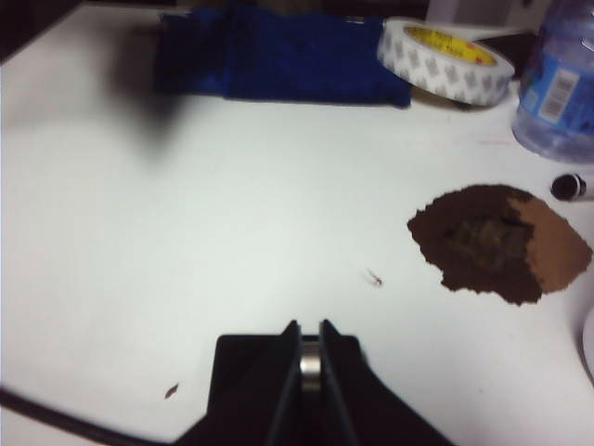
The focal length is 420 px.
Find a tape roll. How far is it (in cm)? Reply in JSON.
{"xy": [440, 62], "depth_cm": 31.8}
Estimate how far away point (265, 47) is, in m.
0.34
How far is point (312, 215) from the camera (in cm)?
22.8
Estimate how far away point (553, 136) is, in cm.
29.2
